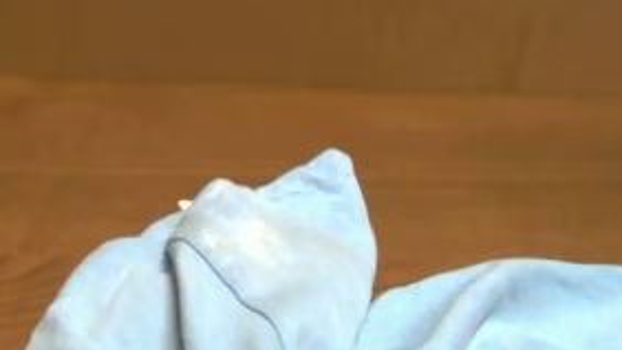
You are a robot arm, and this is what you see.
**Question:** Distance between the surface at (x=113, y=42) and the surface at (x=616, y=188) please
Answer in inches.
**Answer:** About 15.4 in, straight-line.

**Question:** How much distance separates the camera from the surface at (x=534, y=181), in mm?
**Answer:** The surface at (x=534, y=181) sits about 549 mm away.

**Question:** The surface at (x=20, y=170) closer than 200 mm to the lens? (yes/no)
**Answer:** no

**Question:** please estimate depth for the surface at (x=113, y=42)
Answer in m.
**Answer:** It's 0.573 m away.

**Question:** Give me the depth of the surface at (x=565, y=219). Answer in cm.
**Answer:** Close to 50.8 cm.

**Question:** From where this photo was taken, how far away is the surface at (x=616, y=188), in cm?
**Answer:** Its depth is about 55.8 cm.

